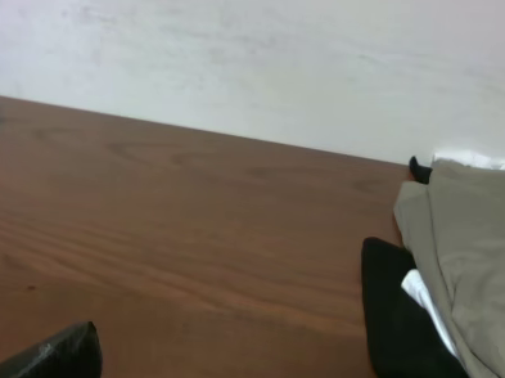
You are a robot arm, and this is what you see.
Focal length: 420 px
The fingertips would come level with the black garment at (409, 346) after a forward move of 6.6 inches.
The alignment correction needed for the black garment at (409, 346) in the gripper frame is 3.1 inches right and 6.2 inches down.
